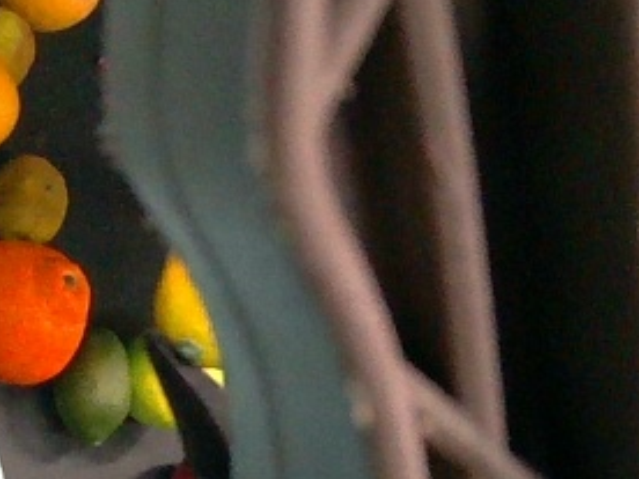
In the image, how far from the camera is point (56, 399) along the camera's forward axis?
0.603 m

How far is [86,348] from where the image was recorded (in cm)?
60.6

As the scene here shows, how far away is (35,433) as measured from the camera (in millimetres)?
599

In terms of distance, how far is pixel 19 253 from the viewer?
545 mm

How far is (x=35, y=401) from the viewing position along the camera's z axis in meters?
0.608

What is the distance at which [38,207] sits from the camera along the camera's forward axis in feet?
2.006

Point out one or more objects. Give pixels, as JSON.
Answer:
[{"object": "basket handle", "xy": [443, 281]}]

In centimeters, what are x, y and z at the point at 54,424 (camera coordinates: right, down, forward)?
(-17.9, 12.5, 61.5)

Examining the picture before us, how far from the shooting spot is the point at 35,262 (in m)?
0.544

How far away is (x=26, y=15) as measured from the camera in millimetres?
684
